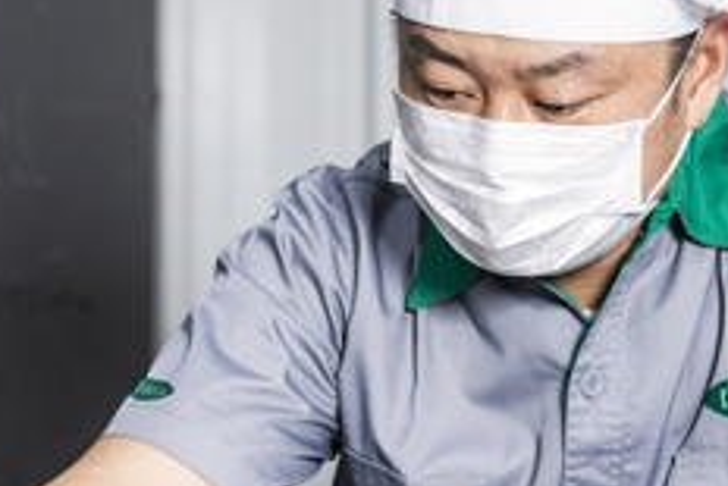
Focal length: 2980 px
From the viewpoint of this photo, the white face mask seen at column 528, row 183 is 6 ft away.
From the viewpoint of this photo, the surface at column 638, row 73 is 6 ft away.
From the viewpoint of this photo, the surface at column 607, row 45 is 6 ft away.
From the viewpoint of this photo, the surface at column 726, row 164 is 6 ft away.
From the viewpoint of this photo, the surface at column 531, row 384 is 7 ft away.
